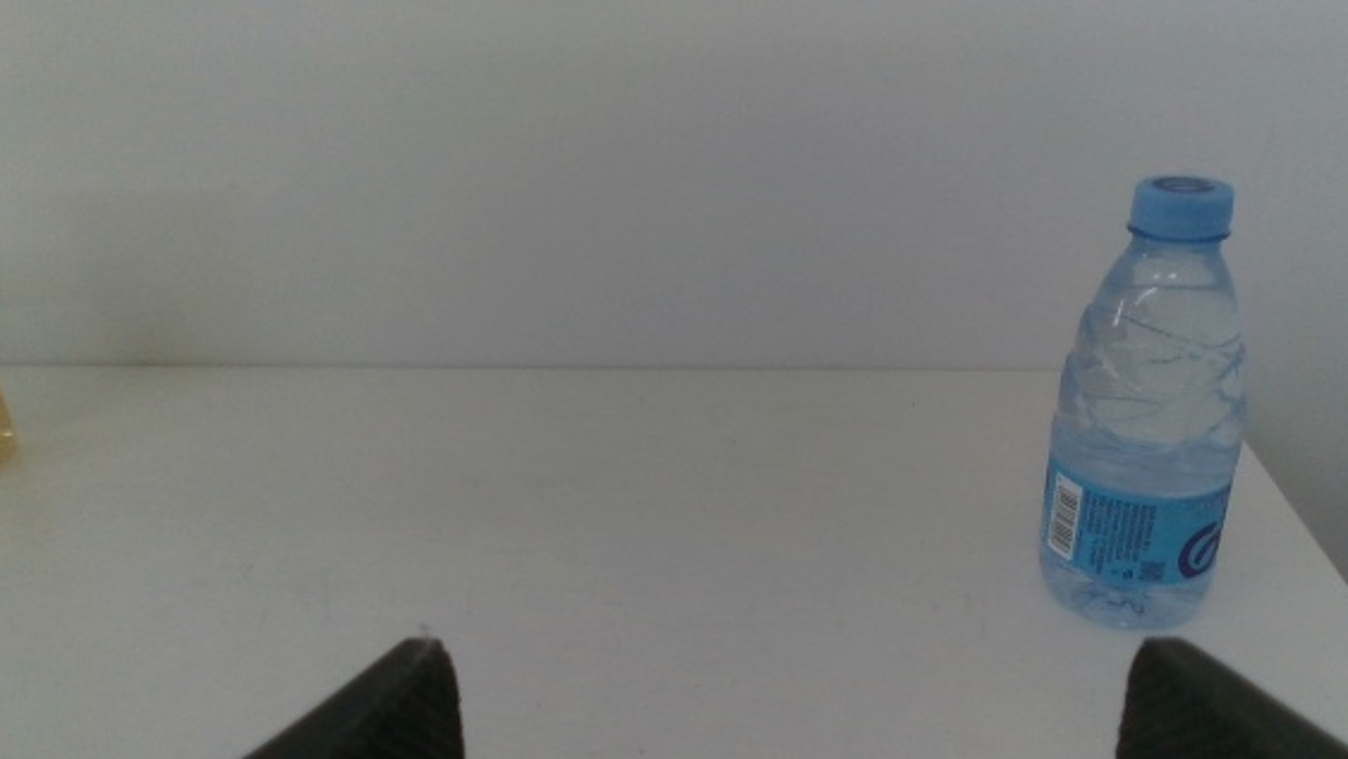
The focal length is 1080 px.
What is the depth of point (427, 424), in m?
0.594
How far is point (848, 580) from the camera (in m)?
0.455
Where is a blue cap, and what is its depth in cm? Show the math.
Position in the image: (1181, 204)
Edge pixels: (1133, 203), (1228, 213)
Size in pixels = √((1228 - 1133)² + (213 - 203)²) = 96 px
True size ≈ 3.0 cm
Distance from the camera = focal length · true size / size in pixels = 1080 · 3.0 / 96 = 33.8 cm
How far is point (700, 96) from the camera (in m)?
0.580
